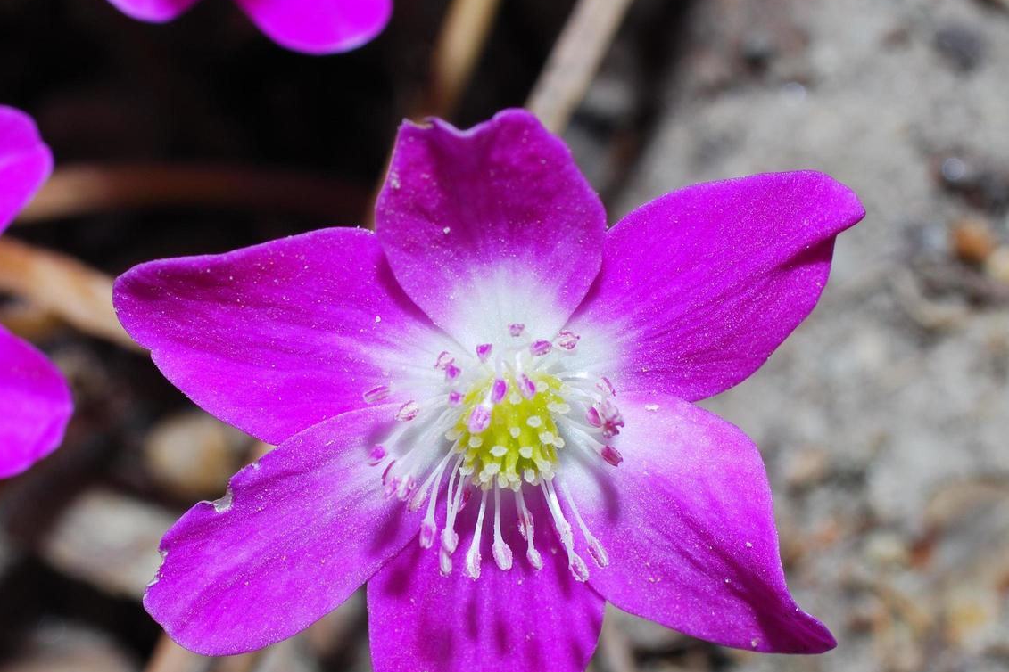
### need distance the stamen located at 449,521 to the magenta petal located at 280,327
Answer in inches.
0.3

